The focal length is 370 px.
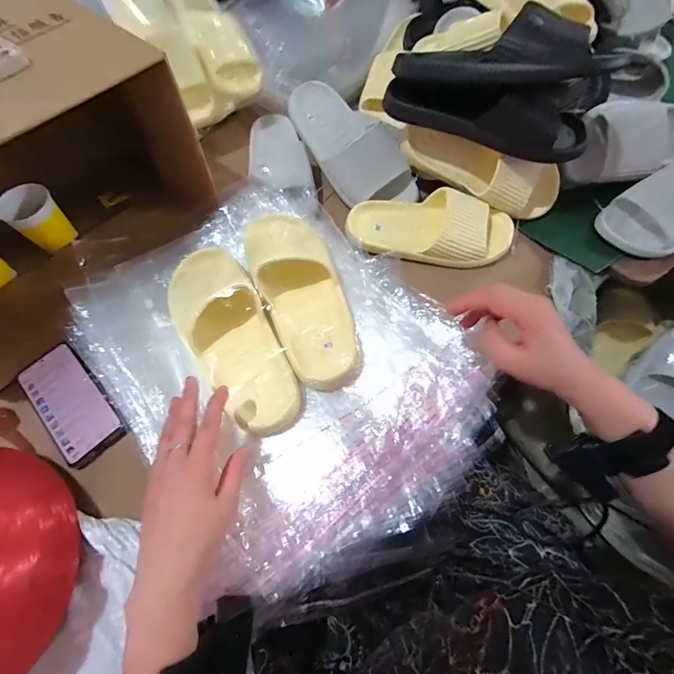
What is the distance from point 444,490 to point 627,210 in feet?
1.665

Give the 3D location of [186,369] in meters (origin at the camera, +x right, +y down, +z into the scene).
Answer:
(-0.176, 0.038, 0.430)

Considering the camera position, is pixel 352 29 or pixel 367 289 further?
pixel 352 29

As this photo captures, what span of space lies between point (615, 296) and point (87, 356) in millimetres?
916

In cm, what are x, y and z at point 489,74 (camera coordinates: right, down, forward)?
(18.7, -32.1, 44.9)

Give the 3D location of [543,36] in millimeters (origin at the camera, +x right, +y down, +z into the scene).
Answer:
(230, -336, 409)

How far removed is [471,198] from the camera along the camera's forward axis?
543mm

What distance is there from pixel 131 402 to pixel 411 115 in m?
0.529

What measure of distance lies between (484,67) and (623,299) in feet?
1.783

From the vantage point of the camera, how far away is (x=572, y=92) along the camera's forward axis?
50.9 cm

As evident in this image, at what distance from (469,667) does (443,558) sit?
23.0 cm

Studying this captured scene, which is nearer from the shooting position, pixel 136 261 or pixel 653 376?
pixel 136 261

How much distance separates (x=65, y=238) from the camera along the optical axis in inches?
22.80

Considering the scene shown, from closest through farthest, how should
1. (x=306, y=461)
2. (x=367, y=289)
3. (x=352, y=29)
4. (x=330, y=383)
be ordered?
(x=306, y=461)
(x=330, y=383)
(x=367, y=289)
(x=352, y=29)

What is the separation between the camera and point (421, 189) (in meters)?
0.627

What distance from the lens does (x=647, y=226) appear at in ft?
1.795

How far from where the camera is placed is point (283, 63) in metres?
0.680

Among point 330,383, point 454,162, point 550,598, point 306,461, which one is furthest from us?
point 454,162

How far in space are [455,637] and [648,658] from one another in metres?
0.097

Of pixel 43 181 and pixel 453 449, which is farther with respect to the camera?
pixel 43 181

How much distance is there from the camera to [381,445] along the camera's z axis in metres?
0.402

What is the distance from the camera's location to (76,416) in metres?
0.467

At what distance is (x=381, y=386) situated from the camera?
430 millimetres
